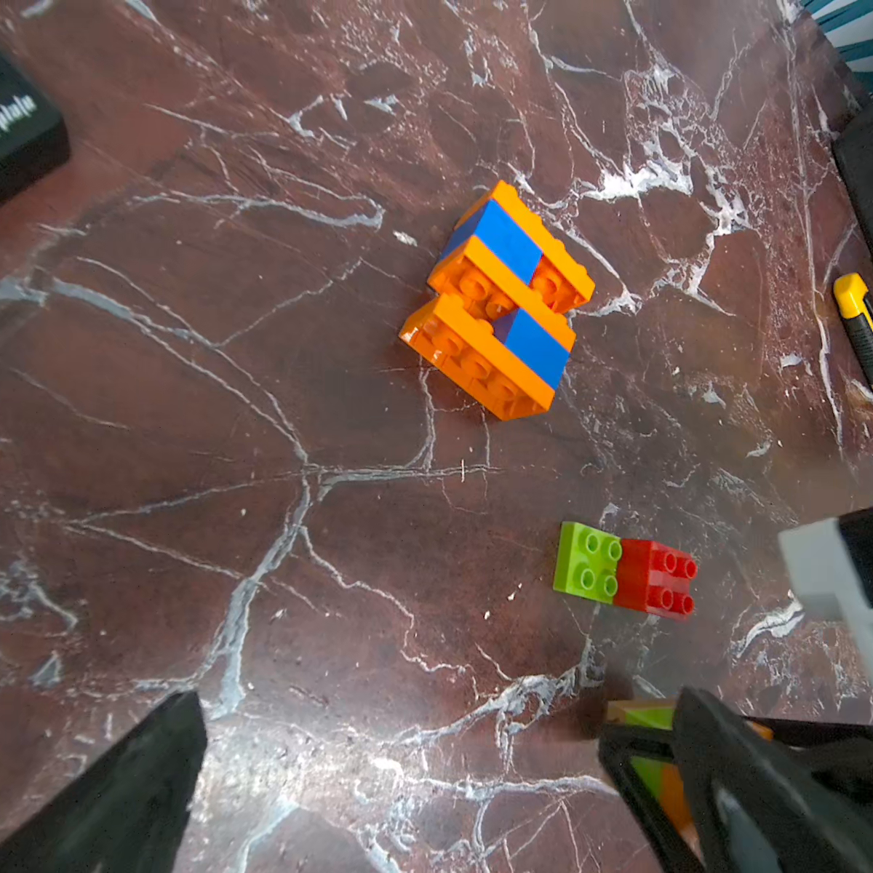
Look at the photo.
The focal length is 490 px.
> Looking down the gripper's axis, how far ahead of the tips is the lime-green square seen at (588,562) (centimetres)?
12.3 cm
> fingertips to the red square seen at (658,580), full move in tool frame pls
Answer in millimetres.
107 mm right, 76 mm down, 117 mm forward
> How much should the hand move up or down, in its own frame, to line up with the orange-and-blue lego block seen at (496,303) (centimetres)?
4.0 cm up
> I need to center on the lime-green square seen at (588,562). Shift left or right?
right
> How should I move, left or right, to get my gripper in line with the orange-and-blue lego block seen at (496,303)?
right
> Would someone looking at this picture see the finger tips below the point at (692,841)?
no
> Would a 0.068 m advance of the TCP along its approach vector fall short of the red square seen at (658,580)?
yes
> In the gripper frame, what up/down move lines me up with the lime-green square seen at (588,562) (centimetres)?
7.1 cm down
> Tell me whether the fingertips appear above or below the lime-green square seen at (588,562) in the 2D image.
below
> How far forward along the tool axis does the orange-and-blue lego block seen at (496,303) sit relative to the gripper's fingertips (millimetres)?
150 mm
